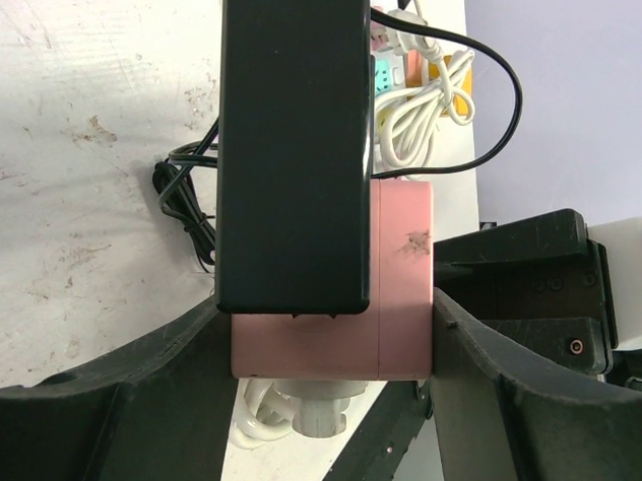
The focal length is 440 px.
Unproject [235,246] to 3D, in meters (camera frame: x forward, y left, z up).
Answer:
(0.086, 0.016, -0.001)

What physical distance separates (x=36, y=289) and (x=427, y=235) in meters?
0.180

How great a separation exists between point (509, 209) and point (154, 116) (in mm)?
703

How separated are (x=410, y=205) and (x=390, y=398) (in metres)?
0.442

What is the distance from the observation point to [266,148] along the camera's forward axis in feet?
0.286

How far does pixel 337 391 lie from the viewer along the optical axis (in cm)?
12.6

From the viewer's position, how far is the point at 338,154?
8.7cm

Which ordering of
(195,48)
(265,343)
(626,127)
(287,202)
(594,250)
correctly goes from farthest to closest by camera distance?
(626,127)
(195,48)
(594,250)
(265,343)
(287,202)

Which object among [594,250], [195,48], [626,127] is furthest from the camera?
[626,127]

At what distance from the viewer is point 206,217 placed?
0.269 m

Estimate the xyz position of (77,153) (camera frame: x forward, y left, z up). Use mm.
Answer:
(215, 115, 41)

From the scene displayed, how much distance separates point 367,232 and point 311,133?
0.023 meters

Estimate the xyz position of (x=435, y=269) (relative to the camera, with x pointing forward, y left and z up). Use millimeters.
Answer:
(209, -55, -14)

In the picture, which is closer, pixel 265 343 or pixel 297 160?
pixel 297 160

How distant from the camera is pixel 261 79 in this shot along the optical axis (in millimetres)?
89

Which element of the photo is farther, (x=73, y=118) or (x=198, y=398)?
(x=73, y=118)

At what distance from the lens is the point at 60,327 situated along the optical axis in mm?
215

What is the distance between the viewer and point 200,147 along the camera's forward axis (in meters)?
0.249

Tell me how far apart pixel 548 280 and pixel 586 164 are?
59.7cm

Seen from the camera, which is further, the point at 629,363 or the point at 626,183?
the point at 626,183

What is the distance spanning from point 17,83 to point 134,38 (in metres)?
0.064

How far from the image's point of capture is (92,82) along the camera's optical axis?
0.717 feet

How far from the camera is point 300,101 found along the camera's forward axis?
0.088 metres
